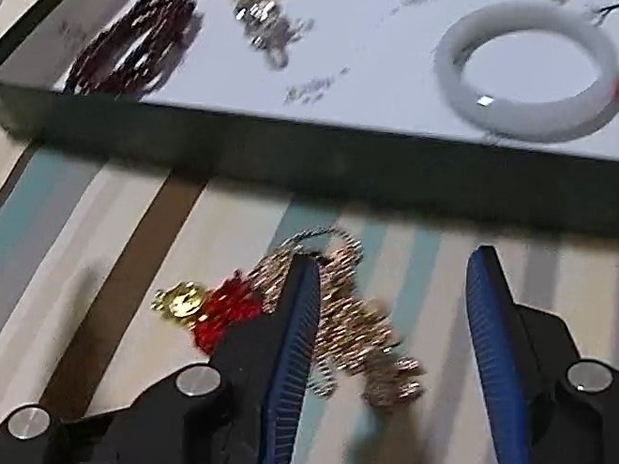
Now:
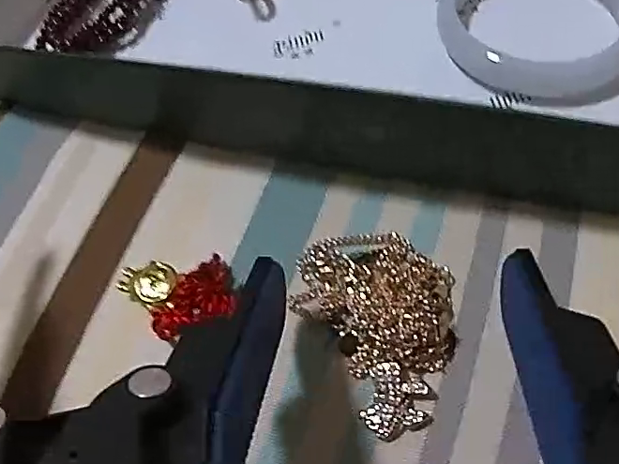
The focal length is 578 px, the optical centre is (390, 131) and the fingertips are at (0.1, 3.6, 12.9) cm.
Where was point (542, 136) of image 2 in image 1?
[528, 168]
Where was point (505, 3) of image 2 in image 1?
[496, 51]
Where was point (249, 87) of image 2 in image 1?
[267, 128]
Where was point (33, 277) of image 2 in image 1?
[71, 294]
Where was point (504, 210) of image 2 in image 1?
[494, 234]
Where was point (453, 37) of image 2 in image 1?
[449, 82]
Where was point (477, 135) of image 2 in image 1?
[471, 168]
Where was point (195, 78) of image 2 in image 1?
[217, 119]
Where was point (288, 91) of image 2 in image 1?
[302, 131]
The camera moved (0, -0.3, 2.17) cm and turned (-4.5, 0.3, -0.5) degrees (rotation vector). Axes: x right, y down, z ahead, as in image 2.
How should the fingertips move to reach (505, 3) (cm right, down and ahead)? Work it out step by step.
In image 1: (496, 51)
Lens distortion: too large to triangulate
Depth by eye ≈ 20.0 cm
Right of the camera ≈ 4.1 cm
Down from the camera ≈ -4.6 cm
From the fingertips = (right, down, depth) − fingertips = (4.1, -4.6, 20.0) − (0.1, 3.6, 12.9) = (4.0, -8.2, 7.1) cm
Would closing now pinch that exact spot? no
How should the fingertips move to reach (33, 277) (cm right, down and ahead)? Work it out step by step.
In image 1: (71, 294)
Lens distortion: too large to triangulate
Depth by eye ≈ 14.7 cm
Right of the camera ≈ -10.9 cm
Down from the camera ≈ 4.5 cm
From the fingertips = (right, down, depth) − fingertips = (-10.9, 4.5, 14.7) − (0.1, 3.6, 12.9) = (-11.0, 0.9, 1.8) cm
Would closing now pinch that exact spot? no
